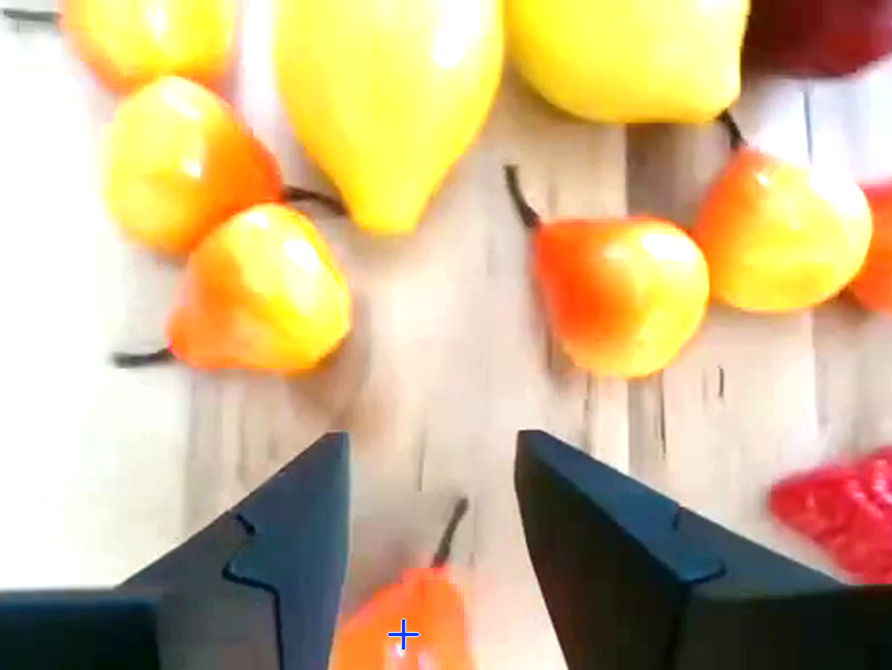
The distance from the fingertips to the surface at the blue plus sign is 4 cm.
